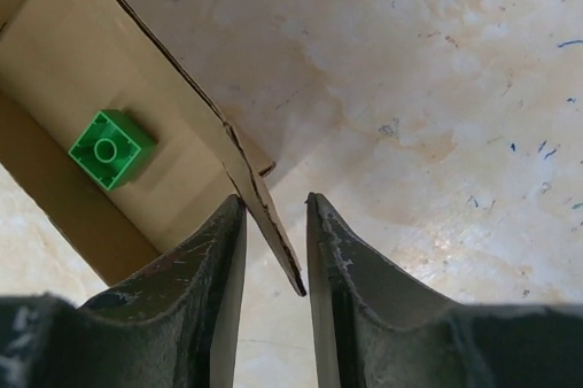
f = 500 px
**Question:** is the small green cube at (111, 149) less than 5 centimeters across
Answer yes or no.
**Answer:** Yes.

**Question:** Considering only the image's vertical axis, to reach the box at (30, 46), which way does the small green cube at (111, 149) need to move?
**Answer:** Up.

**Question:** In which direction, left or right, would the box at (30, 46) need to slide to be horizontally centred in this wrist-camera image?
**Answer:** Right.

